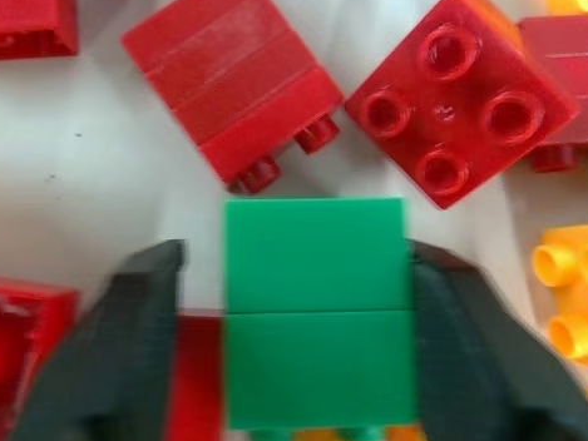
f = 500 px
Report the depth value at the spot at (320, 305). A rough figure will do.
92 mm
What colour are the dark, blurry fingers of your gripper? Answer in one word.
Black
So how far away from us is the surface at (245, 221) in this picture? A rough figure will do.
91 mm
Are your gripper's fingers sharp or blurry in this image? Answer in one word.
Blurry
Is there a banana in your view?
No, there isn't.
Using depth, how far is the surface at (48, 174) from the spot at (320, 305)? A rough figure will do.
71 mm
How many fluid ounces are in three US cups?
There are 24 US fluid ounces in three US cups.
